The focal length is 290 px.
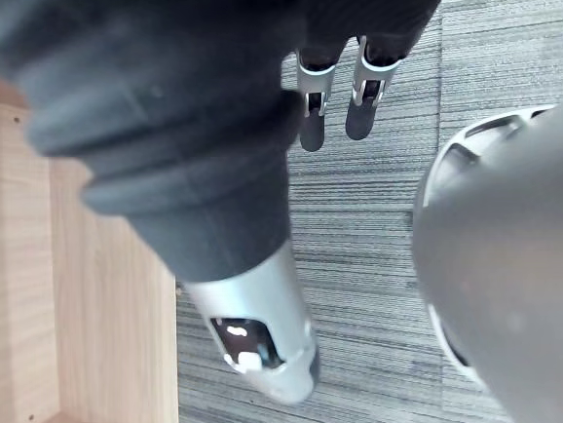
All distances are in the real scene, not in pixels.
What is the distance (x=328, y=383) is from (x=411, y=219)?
36.9cm

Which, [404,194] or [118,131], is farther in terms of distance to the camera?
[404,194]

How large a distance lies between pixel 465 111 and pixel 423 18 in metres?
0.536

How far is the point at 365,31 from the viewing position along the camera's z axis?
0.063m

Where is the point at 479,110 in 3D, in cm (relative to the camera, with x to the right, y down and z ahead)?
(31.9, -16.3, 50.3)

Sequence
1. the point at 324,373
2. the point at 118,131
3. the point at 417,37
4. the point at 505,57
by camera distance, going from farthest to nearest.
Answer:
the point at 324,373
the point at 505,57
the point at 417,37
the point at 118,131

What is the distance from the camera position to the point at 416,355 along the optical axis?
0.556 m

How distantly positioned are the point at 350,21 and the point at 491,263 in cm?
13.0

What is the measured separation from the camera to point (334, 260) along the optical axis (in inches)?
23.47

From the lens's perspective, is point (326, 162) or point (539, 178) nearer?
point (539, 178)

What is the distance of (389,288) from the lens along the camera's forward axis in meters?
0.566

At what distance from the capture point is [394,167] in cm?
55.2

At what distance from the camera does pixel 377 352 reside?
579 millimetres

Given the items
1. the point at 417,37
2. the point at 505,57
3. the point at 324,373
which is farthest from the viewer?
the point at 324,373

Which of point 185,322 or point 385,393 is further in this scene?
point 185,322

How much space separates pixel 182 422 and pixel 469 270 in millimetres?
845

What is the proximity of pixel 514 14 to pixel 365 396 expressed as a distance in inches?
27.77

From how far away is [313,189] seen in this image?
23.77 inches

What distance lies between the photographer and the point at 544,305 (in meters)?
0.115

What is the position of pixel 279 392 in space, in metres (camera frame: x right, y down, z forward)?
(-0.001, 0.051, 0.083)

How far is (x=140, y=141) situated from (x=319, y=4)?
42 millimetres

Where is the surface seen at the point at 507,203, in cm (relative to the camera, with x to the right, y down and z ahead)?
(10.3, -0.4, 14.2)

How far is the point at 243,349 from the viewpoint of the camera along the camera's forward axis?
58mm
